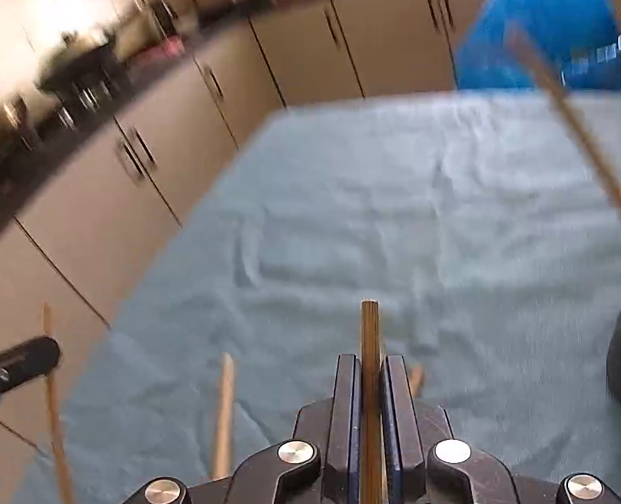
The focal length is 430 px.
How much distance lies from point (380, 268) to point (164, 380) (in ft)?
0.664

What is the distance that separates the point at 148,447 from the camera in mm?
288

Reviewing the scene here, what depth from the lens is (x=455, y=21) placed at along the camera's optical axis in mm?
1209

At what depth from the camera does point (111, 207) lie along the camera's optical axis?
3.485 ft

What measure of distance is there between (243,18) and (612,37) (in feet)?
4.324

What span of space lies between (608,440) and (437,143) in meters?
0.345

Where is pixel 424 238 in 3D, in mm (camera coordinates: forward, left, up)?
(345, -94, 11)

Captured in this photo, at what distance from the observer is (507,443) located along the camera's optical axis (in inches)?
8.08

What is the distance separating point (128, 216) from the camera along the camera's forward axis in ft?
3.648

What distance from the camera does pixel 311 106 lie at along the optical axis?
1704 millimetres

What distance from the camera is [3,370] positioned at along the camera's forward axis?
0.160 meters

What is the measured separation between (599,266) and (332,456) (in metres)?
0.275

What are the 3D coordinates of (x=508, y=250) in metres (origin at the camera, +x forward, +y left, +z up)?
(0.303, -0.151, 0.001)

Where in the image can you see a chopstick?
(369, 443)

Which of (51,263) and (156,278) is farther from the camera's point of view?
(51,263)

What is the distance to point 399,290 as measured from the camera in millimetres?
316

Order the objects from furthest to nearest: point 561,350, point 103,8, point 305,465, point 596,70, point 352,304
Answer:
point 103,8 → point 596,70 → point 352,304 → point 561,350 → point 305,465

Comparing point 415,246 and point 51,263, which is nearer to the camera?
point 415,246
